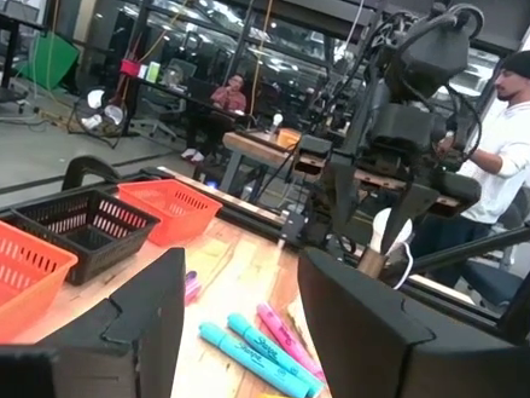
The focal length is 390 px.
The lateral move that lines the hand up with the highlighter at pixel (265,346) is 0.046 meters to the right.
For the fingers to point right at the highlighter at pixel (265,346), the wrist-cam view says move down.
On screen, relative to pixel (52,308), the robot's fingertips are higher.
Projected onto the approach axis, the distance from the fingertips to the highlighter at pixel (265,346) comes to 0.233 meters.
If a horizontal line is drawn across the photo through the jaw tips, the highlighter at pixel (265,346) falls below it.
